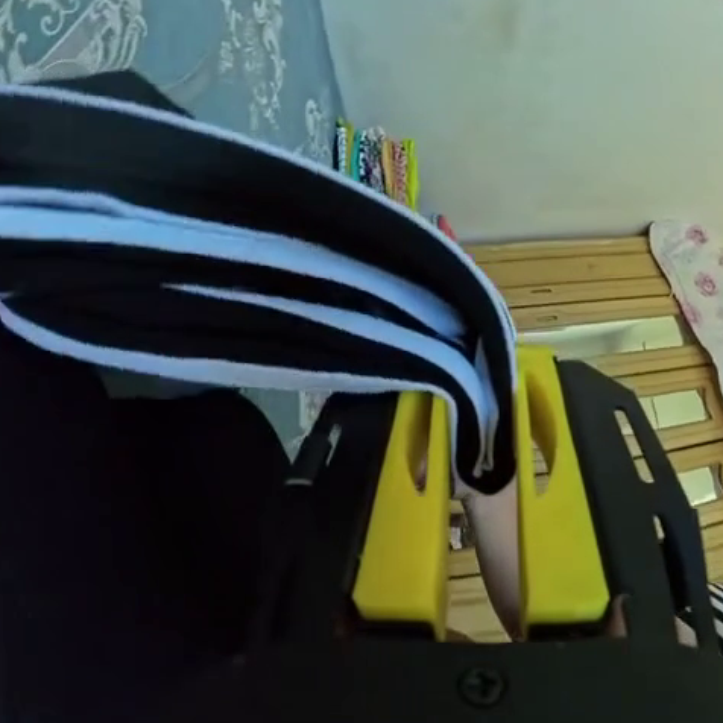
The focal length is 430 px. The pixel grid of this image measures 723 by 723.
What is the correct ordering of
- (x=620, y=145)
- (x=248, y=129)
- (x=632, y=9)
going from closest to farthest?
(x=248, y=129) → (x=632, y=9) → (x=620, y=145)

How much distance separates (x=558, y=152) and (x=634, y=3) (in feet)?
2.667

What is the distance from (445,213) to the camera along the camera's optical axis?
2168 millimetres

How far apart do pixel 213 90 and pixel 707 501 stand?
2701mm

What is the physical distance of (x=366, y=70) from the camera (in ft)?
4.559

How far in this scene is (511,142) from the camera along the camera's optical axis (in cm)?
169.9

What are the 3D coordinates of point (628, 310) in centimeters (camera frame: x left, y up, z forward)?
(-147.6, 29.9, 206.0)

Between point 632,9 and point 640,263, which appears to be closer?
point 632,9

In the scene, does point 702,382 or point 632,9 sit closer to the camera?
point 632,9

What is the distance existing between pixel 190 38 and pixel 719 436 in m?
2.758

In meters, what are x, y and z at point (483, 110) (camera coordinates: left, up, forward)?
(-0.451, 1.049, 1.545)

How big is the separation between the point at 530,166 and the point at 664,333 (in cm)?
125.8

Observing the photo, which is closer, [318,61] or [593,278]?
[318,61]

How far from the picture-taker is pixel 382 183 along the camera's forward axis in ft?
4.299

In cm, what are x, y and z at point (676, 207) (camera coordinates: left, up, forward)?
(-183.6, 96.8, 198.5)

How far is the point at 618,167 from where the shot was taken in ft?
5.808

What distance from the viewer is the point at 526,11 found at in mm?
1100

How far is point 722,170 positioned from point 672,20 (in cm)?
111.8

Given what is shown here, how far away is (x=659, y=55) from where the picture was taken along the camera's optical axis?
113.3 cm

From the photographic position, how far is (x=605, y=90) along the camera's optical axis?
135.5cm

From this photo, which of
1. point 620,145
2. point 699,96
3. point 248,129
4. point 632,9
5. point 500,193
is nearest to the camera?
point 248,129

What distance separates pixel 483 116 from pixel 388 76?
44.7cm

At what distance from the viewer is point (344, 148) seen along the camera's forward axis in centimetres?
138.8
